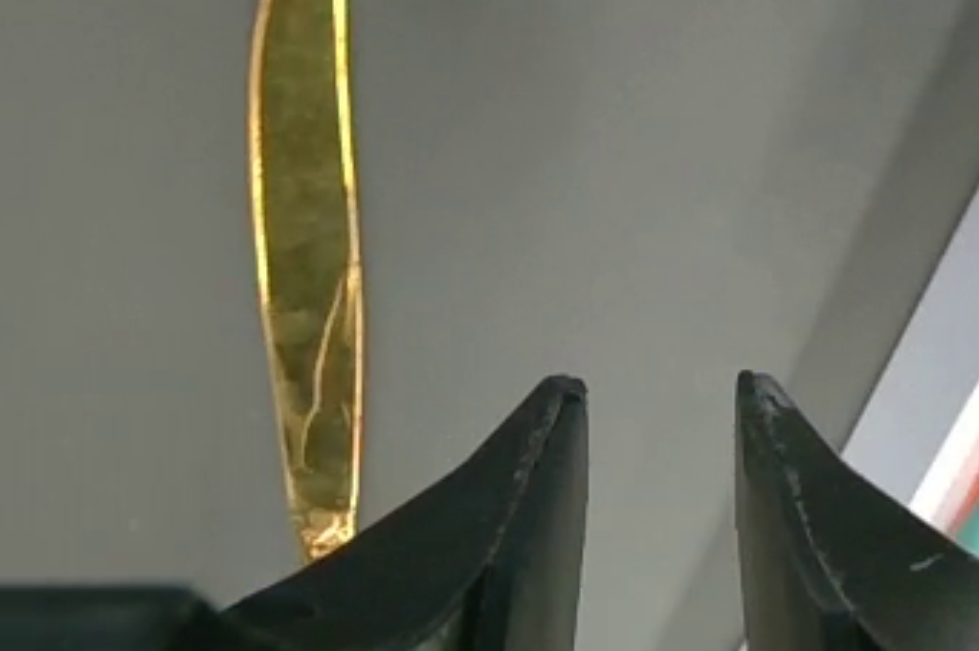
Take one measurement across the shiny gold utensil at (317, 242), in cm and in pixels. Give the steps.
Real size ≈ 1.9 cm
Endpoints: (256, 246), (357, 241)
Size in the image = √((357 − 256)² + (246 − 241)²) = 101 px
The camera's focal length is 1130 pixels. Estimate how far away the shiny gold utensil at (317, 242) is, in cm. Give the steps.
Distance = focal length × real size / size in the image = 1130 × 1.9 / 101 = 21.3 cm
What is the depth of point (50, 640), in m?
0.034
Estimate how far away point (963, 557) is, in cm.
8.6
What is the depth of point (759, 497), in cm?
10.6
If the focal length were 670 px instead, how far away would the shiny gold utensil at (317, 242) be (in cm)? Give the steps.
Distance = focal length × real size / size in the image = 670 × 1.9 / 101 = 12.6 cm
